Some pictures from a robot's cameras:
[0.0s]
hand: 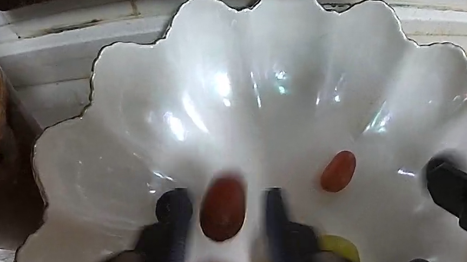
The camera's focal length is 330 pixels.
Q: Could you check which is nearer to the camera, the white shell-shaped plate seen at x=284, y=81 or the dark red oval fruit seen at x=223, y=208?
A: The dark red oval fruit, I think.
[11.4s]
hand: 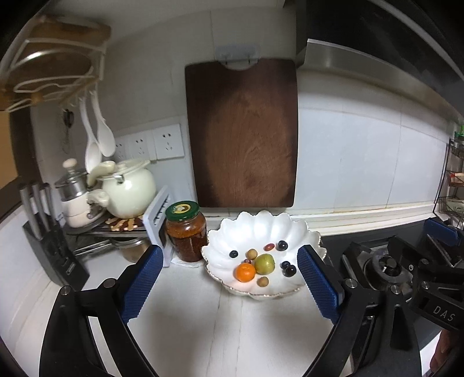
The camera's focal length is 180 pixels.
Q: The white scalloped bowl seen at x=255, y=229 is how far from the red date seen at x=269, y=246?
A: Close to 73 millimetres.
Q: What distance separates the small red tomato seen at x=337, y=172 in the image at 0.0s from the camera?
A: It's roughly 191 millimetres from the lens.
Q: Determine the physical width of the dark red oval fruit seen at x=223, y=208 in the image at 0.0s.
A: I'd say 17 millimetres.
